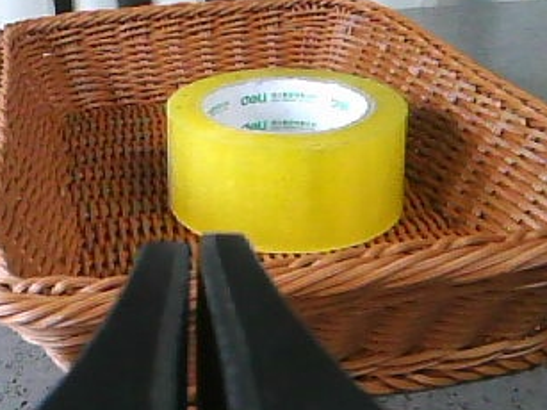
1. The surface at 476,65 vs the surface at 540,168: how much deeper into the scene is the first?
~6.2 cm
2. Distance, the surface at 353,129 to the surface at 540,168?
~7.5 cm
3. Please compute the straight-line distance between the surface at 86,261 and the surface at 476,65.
~20.6 cm
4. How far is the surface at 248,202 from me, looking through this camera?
~36.4 cm
